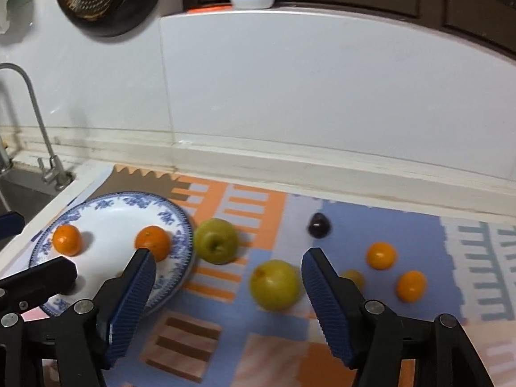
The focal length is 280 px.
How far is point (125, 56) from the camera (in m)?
0.383
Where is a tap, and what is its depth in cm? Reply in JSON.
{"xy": [57, 173], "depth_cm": 44.3}
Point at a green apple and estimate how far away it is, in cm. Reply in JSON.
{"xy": [215, 236], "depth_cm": 27.4}
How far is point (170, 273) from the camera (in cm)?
27.0
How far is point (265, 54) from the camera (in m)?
0.326
